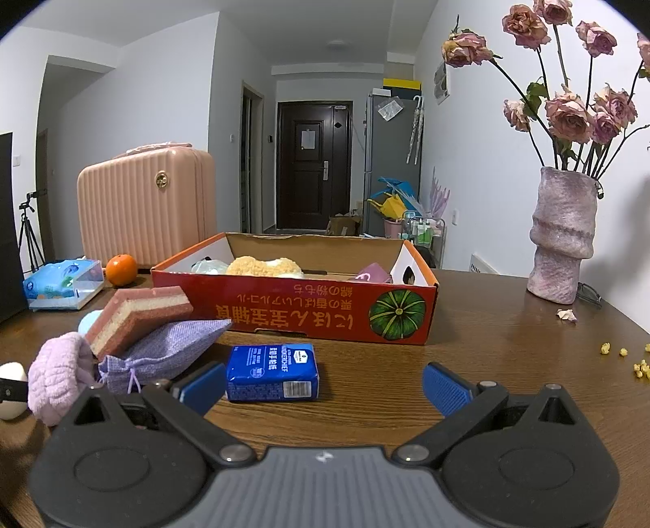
Input: the camera and the spot at pixel (554, 353) more than 42cm apart? (yes/no)
Output: No.
Input: Compare the depth of the spot at pixel (548, 225) and the spot at pixel (412, 47); which is closer to the camera?
Output: The spot at pixel (548, 225).
Input: What is the true 3D distance from the spot at pixel (419, 91) to the orange cardboard box at (293, 309)? In centimeters, please.
Output: About 312.7cm.
